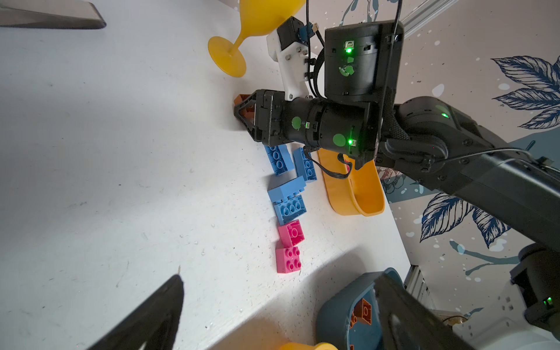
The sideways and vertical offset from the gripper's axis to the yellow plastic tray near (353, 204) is 15.1 cm right and 14.4 cm down.
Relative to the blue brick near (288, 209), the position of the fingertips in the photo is lower.
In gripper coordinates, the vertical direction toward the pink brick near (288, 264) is down.
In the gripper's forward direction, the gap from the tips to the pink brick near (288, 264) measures 13.5 cm.
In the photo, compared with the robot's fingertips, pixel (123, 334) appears lower.
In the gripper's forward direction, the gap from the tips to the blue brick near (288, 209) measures 20.8 cm.
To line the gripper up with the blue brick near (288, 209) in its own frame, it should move 2.0 cm right and 11.6 cm down.
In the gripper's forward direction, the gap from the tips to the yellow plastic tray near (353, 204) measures 25.8 cm.
